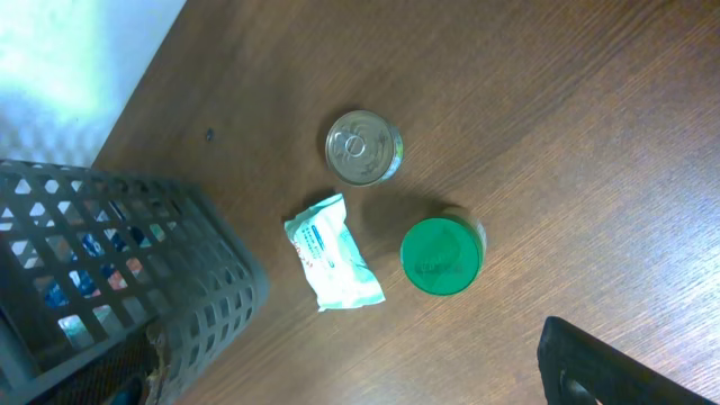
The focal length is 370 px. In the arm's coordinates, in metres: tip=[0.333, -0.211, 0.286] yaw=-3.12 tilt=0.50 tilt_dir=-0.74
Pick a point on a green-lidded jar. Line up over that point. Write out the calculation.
Green-lidded jar: pixel (443, 246)
Spot straight below the gripper: (457, 222)
Error right in the image ≈ -0.009 m
Error up in the image ≈ -0.021 m
Image right, in the arm's axes = (cos(yaw), sin(yaw)) = (cos(-3.12), sin(-3.12)) = (-1.000, -0.022)
Image up, in the arm's axes = (-sin(yaw), cos(yaw)) = (0.022, -1.000)
Move = error right × image right + error up × image up = -0.009 × (-1.000, -0.022) + (-0.021) × (0.022, -1.000) = (0.009, 0.021) m
Target = tip + move = (0.333, -0.211) + (0.009, 0.021) = (0.342, -0.190) m
Distance to move = √(0.009² + 0.021²) = 0.023 m
Already lined up (within 0.02 m)? 0.023 ≥ 0.02, so no
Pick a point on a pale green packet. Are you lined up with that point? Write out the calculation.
Pale green packet: pixel (339, 275)
Spot straight below the gripper: (457, 222)
Error right in the image ≈ -0.124 m
Error up in the image ≈ -0.068 m
Image right, in the arm's axes = (cos(yaw), sin(yaw)) = (cos(-3.12), sin(-3.12)) = (-1.000, -0.022)
Image up, in the arm's axes = (-sin(yaw), cos(yaw)) = (0.022, -1.000)
Move = error right × image right + error up × image up = -0.124 × (-1.000, -0.022) + (-0.068) × (0.022, -1.000) = (0.123, 0.071) m
Target = tip + move = (0.333, -0.211) + (0.123, 0.071) = (0.456, -0.140) m
Distance to move = √(0.123² + 0.071²) = 0.142 m
Lined up (within 0.02 m)? 0.142 ≥ 0.02, so no
